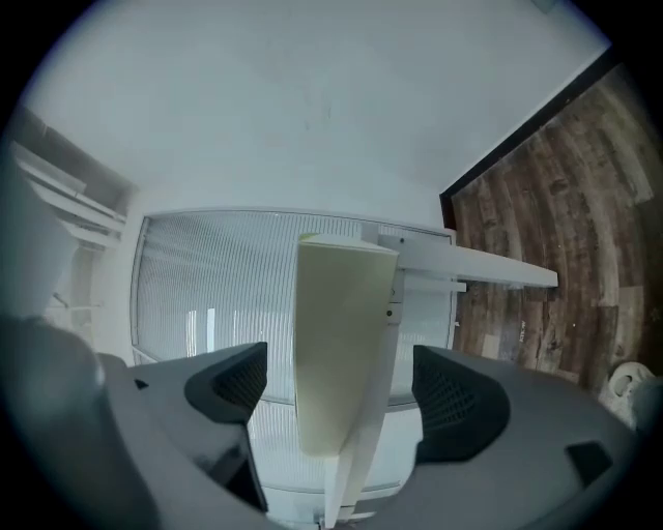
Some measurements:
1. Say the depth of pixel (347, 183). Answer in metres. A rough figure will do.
0.83 metres
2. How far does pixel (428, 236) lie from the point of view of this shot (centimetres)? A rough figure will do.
83 centimetres
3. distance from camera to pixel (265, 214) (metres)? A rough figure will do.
0.82 metres
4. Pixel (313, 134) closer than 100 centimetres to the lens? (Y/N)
Y
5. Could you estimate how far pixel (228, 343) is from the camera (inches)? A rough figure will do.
29 inches
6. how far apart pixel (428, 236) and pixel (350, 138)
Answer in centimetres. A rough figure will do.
67 centimetres
